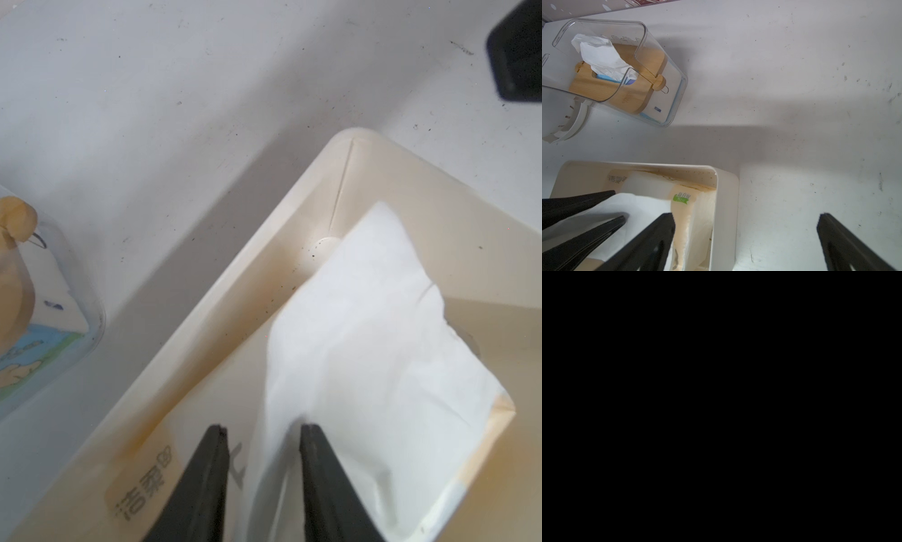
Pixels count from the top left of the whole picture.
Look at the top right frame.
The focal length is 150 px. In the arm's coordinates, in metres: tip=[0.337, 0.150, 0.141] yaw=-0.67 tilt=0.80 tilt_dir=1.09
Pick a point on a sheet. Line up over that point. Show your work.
Sheet: pixel (645, 204)
Spot straight below the gripper: (762, 201)
Error right in the image ≈ -0.114 m
Error up in the image ≈ 0.001 m
Image right, in the arm's axes = (cos(yaw), sin(yaw)) = (cos(-0.67), sin(-0.67)) = (0.784, -0.621)
Image up, in the arm's axes = (-sin(yaw), cos(yaw)) = (0.621, 0.784)
Move = error right × image right + error up × image up = -0.114 × (0.784, -0.621) + 0.001 × (0.621, 0.784) = (-0.089, 0.072) m
Goal = tip + move = (0.337, 0.150) + (-0.089, 0.072) = (0.248, 0.222) m
Length of the move = √((-0.089)² + 0.072²) = 0.114 m
Lined up to begin with (within 0.02 m)? 0.114 ≥ 0.02, so no
